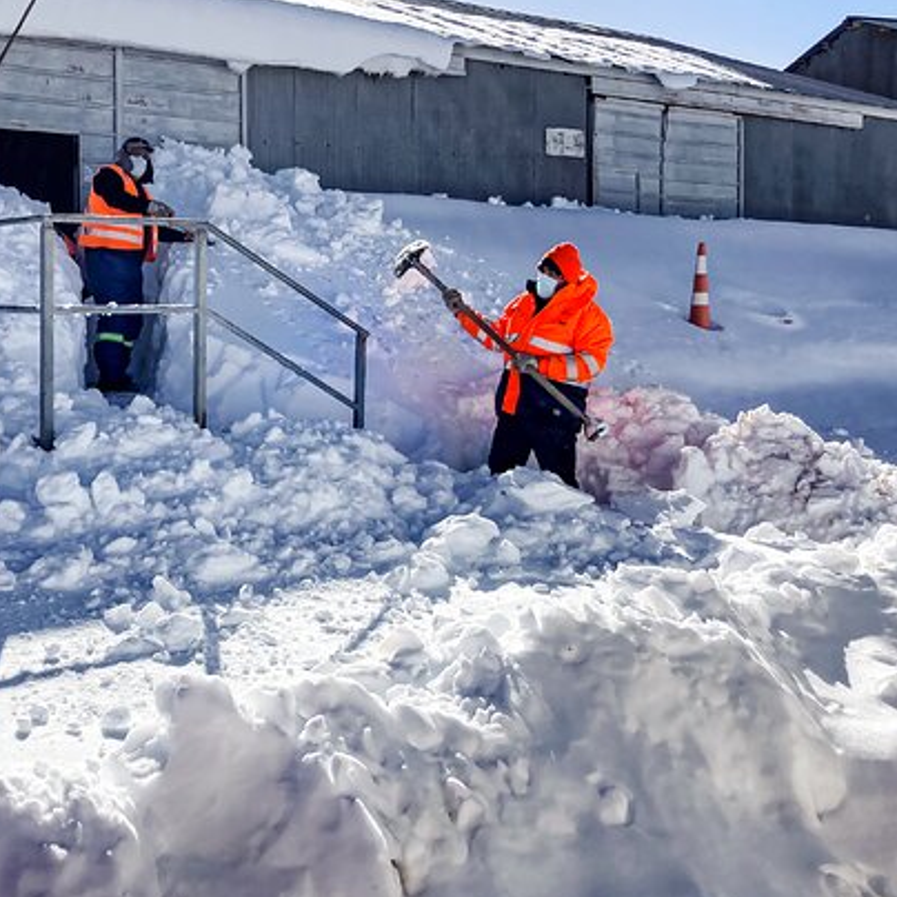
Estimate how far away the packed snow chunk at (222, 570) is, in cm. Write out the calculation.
Opposite edges: (189, 567), (264, 567)
True size ≈ 31.4 cm
Size in pixels = 264 - 189 = 75 px
Focal length ≈ 1170 px
Depth = focal length × true size / size in pixels = 1170 × 31.4 / 75 = 489.8 cm
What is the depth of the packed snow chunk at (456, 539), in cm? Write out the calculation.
Opposite edges: (422, 543), (501, 543)
True size ≈ 35.1 cm
Size in pixels = 501 - 422 = 79 px
Depth = focal length × true size / size in pixels = 1170 × 35.1 / 79 = 519.8 cm
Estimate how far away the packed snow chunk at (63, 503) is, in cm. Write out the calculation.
Opposite edges: (35, 499), (90, 499)
True size ≈ 24.9 cm
Size in pixels = 90 - 35 = 55 px
Depth = focal length × true size / size in pixels = 1170 × 24.9 / 55 = 529.7 cm
